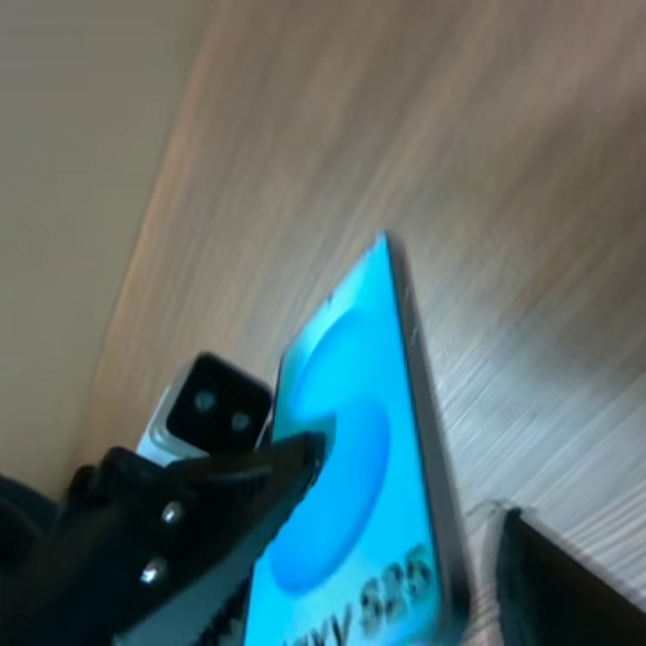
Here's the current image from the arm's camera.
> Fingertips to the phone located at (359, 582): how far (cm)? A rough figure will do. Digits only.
3
